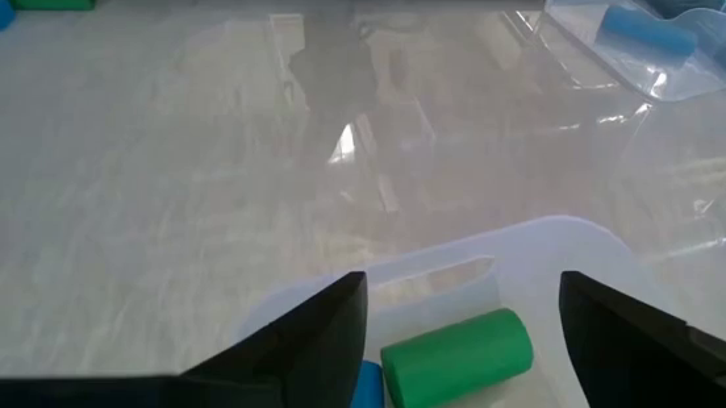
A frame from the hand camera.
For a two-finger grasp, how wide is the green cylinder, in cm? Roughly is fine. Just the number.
3

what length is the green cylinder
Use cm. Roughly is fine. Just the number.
6

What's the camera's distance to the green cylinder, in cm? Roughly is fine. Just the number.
17

